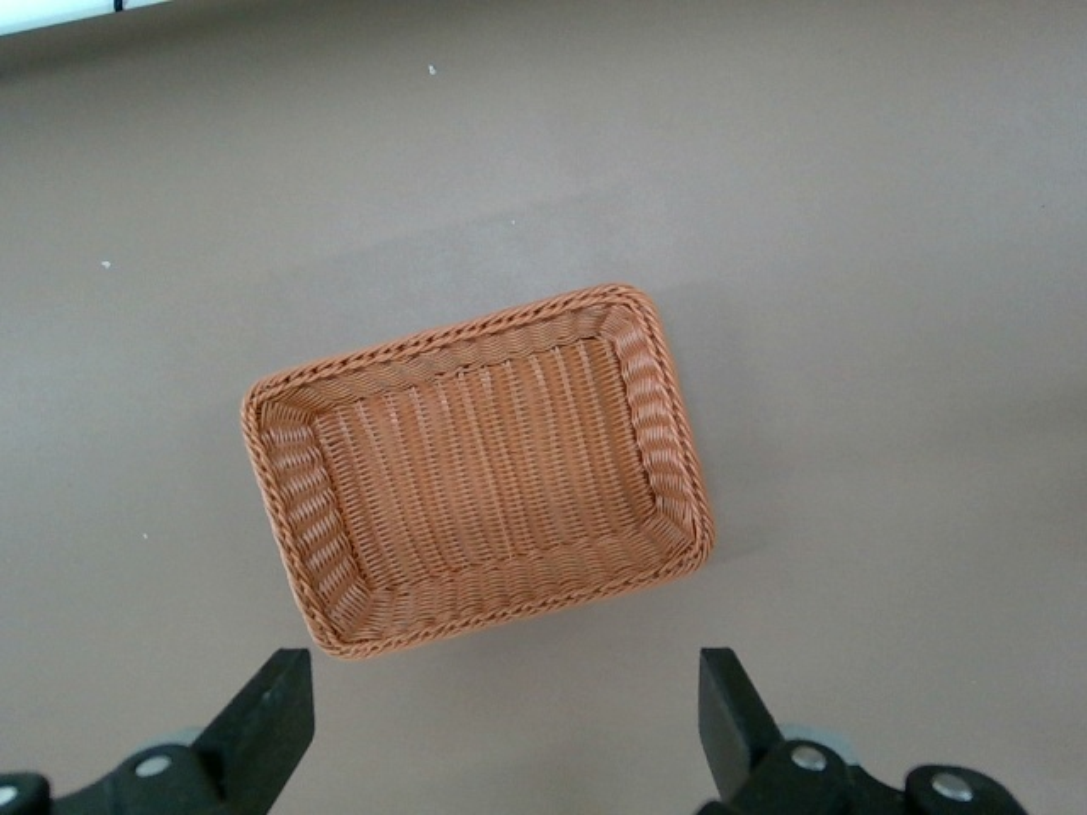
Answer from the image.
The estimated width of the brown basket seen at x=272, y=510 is 240 mm.
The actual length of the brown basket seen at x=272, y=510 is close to 341 mm.
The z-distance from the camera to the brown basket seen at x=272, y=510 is 527 mm.
